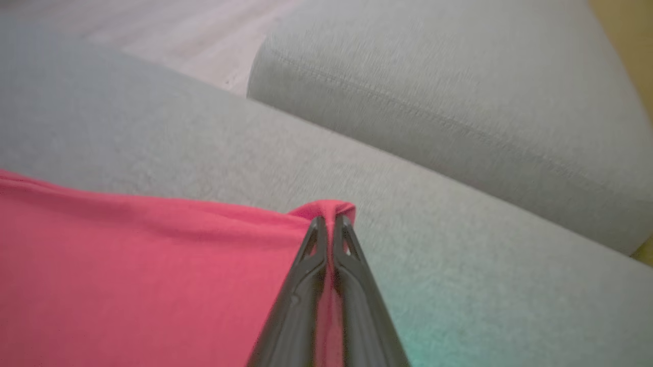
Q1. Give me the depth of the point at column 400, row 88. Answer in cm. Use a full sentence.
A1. The z-distance from the camera to the point at column 400, row 88 is 27.4 cm.

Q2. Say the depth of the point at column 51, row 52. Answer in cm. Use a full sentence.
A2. The point at column 51, row 52 has a depth from the camera of 20.6 cm.

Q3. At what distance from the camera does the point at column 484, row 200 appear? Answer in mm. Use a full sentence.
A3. From the viewpoint of this photo, the point at column 484, row 200 is 168 mm away.

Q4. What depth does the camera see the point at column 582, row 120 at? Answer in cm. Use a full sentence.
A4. Measured from the camera, the point at column 582, row 120 is 25.1 cm away.

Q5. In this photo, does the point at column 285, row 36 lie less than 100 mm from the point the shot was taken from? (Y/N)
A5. N

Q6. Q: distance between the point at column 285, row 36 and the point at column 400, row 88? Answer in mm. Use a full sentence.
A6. The Euclidean distance from the point at column 285, row 36 to the point at column 400, row 88 measures 167 mm.

